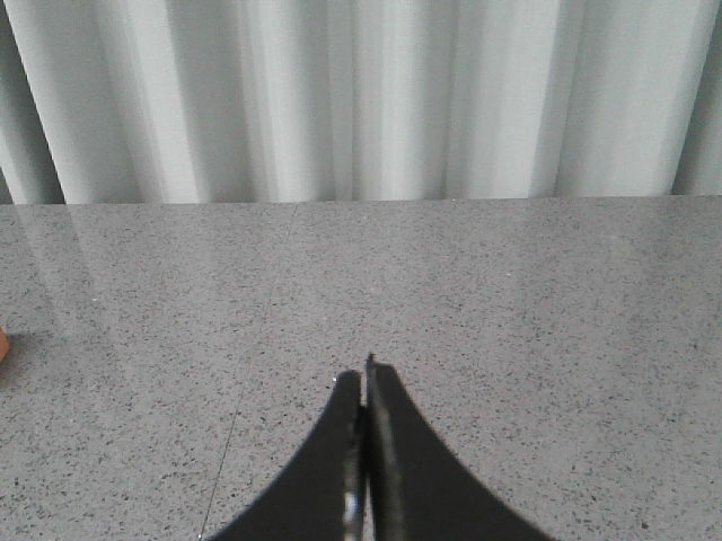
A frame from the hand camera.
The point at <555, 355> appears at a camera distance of 0.417 m.
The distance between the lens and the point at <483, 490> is 0.071 m.
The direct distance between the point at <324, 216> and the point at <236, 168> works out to 0.137 m.
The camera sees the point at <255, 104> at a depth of 0.640 m.
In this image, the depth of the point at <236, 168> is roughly 0.678 m.
